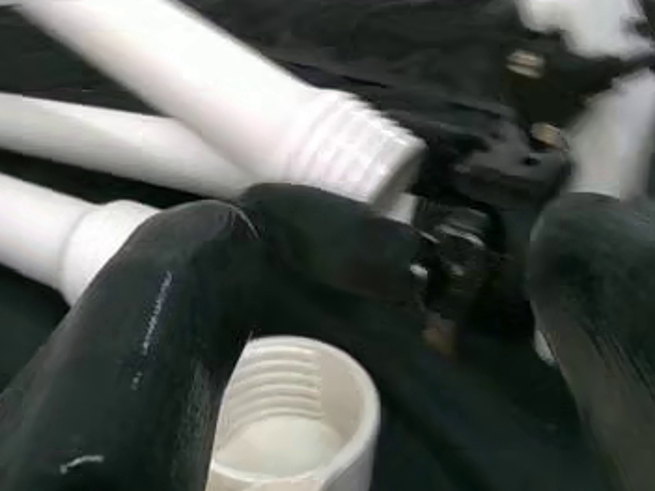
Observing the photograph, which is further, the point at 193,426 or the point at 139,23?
the point at 139,23

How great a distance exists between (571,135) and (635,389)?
0.153 meters

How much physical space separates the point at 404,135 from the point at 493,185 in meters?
0.029

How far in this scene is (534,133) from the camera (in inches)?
8.47

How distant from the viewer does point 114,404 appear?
0.202ft

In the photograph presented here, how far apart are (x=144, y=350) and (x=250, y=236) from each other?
1.15 inches

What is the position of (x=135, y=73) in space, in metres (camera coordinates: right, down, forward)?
(-0.068, -0.061, 0.259)

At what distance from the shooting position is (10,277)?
318 mm

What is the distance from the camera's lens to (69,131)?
0.368 metres

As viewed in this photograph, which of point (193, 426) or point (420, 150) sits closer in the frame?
point (193, 426)

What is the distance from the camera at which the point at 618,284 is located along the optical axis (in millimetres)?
77

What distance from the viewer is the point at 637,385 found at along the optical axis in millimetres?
73

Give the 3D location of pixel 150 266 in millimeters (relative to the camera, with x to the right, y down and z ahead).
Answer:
(-18, 2, 75)

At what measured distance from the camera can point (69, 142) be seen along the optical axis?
367 millimetres

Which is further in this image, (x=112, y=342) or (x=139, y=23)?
(x=139, y=23)

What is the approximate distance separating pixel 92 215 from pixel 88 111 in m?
0.099

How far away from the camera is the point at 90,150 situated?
360 mm

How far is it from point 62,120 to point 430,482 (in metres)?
0.259

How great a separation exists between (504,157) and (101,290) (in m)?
0.161

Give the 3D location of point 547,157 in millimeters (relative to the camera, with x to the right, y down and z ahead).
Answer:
(64, -25, 213)

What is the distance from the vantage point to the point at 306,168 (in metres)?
0.222
